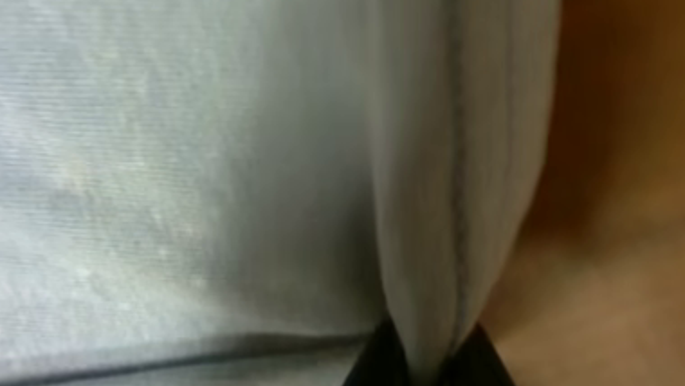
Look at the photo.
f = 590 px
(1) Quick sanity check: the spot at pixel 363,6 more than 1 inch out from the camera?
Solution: yes
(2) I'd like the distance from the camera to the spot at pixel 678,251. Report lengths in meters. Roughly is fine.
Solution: 0.09
